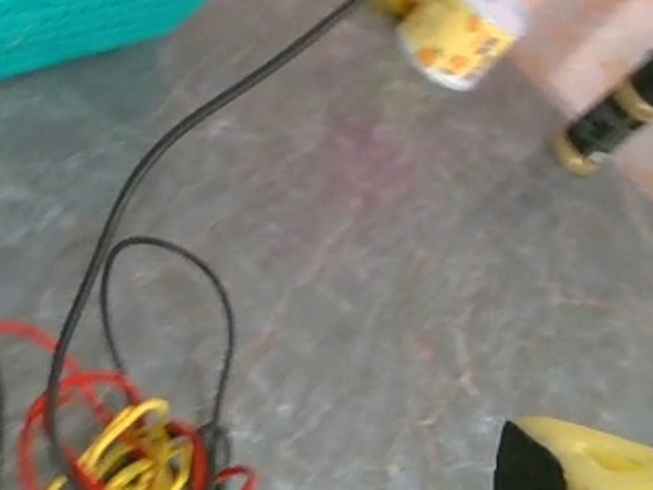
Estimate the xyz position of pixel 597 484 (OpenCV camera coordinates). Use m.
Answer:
(0.024, 0.021, 0.079)

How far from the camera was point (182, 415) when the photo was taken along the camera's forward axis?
0.34 metres

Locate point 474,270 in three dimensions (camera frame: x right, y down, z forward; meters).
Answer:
(0.087, 0.014, 0.518)

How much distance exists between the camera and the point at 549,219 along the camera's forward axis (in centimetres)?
60.1

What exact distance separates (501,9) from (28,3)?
1.324 ft

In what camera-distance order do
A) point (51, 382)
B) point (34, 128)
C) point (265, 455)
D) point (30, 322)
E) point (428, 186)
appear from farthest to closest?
point (428, 186), point (34, 128), point (265, 455), point (30, 322), point (51, 382)

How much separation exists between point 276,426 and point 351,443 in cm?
3.9

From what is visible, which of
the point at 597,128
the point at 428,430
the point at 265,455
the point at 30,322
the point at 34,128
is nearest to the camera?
the point at 30,322

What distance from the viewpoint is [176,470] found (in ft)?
1.02

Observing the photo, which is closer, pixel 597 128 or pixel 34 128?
pixel 34 128

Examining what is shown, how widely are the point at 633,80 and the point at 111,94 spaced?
0.38 metres

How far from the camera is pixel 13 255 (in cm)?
33.7

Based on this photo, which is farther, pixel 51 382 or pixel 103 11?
pixel 103 11

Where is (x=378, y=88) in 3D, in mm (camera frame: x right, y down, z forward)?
(36, -110, 579)

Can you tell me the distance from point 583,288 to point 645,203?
16.7 centimetres

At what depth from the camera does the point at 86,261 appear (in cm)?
35.7

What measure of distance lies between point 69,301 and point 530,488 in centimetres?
28.2

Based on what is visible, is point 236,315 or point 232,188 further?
point 232,188

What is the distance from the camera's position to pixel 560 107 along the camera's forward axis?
2.362ft

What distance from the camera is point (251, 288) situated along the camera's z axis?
0.40 meters

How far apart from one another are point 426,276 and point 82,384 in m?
0.23

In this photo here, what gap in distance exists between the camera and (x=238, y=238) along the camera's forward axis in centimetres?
41.8

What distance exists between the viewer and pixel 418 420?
419 mm
